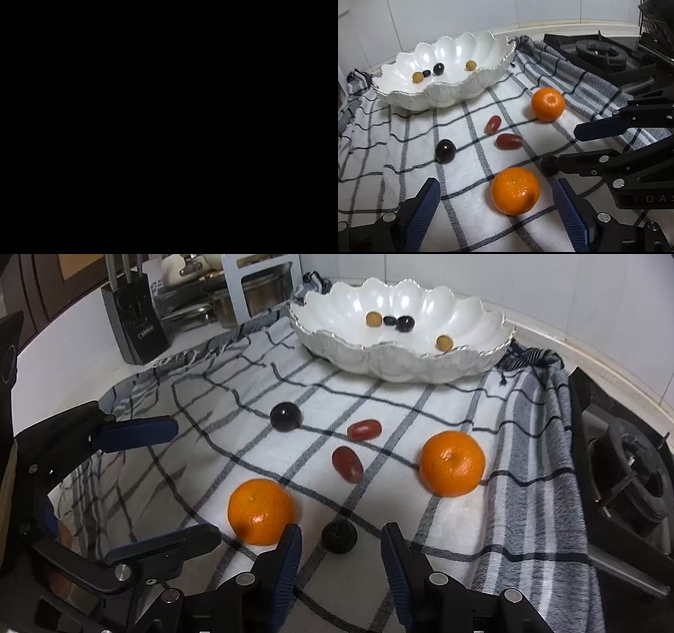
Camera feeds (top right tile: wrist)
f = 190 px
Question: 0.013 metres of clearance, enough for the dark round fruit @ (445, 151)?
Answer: No.

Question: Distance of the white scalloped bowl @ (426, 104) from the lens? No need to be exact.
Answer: 0.26 metres.

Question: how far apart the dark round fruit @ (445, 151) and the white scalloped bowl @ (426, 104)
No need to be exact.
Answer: 0.09 metres.

